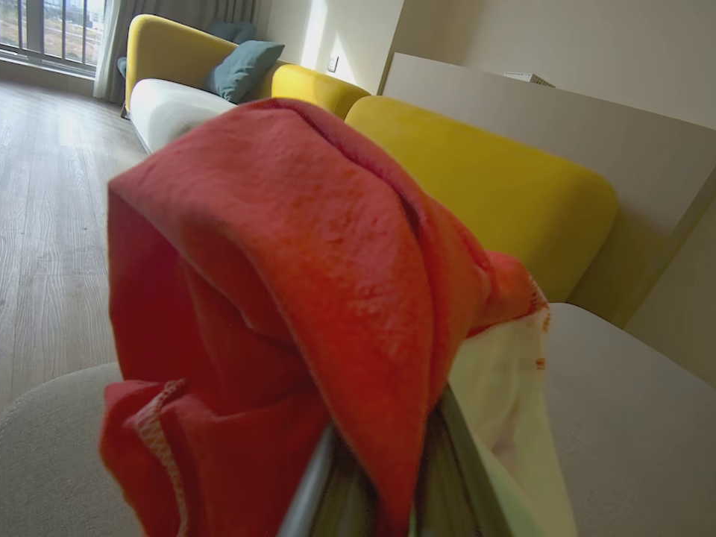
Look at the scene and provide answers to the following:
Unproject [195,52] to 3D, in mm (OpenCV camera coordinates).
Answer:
(-957, -1281, 2250)

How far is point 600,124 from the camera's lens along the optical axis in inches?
39.51

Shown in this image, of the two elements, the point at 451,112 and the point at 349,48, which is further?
the point at 349,48

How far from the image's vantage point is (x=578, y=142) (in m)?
1.054

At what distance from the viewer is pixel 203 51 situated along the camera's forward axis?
2.259 m

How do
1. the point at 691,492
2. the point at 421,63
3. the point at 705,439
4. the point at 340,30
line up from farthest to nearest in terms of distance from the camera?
the point at 340,30
the point at 421,63
the point at 705,439
the point at 691,492

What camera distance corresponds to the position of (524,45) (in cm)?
152.3

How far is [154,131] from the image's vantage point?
1.645 meters

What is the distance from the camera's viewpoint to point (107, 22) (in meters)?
2.662

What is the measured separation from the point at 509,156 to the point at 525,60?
34.36 inches

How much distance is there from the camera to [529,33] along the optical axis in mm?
1502

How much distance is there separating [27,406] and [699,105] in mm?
1640

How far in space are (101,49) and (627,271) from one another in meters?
3.500

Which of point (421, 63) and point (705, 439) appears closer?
point (705, 439)

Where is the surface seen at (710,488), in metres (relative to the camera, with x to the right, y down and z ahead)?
(0.406, 0.256, 0.375)

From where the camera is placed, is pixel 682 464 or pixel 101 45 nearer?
pixel 682 464

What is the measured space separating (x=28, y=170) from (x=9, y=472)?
1646 millimetres

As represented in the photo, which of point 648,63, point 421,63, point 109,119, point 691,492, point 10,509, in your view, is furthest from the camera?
point 109,119

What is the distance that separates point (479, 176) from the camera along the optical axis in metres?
1.025

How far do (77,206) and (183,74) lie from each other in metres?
1.358

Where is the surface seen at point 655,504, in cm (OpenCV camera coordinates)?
(29.8, 23.8, 33.5)

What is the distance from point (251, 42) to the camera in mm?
2212

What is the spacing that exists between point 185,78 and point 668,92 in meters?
2.444
